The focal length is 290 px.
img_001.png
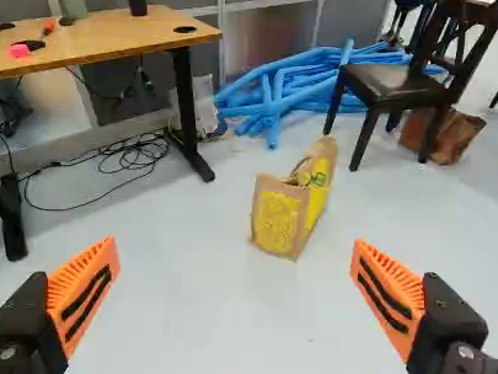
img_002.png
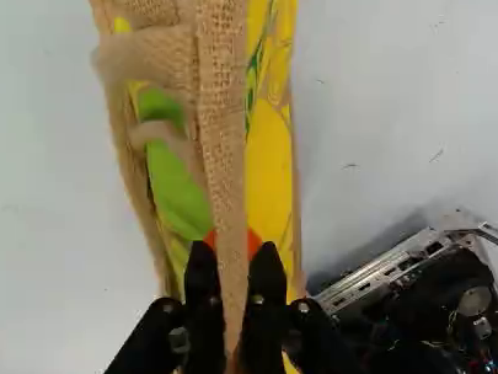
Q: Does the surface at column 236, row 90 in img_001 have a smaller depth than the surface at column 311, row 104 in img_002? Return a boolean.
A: false
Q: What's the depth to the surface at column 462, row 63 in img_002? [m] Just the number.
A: 0.51
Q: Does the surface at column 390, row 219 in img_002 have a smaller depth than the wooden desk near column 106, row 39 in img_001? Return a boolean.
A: true
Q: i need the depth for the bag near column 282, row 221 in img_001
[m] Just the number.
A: 1.13
